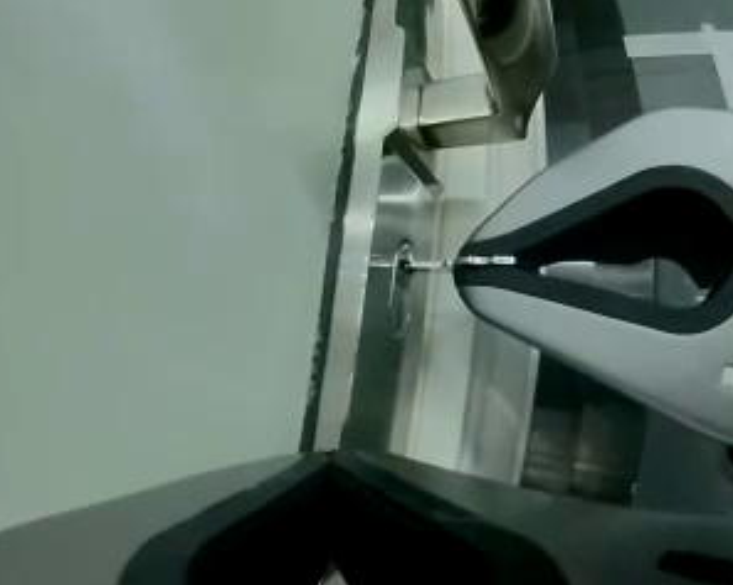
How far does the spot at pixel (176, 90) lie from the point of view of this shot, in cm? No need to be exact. 7 cm
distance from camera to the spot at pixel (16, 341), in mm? 47 mm
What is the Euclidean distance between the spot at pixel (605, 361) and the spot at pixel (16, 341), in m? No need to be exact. 0.14 m
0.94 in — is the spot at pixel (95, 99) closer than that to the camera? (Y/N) N
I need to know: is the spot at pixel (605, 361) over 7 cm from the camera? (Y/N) Y
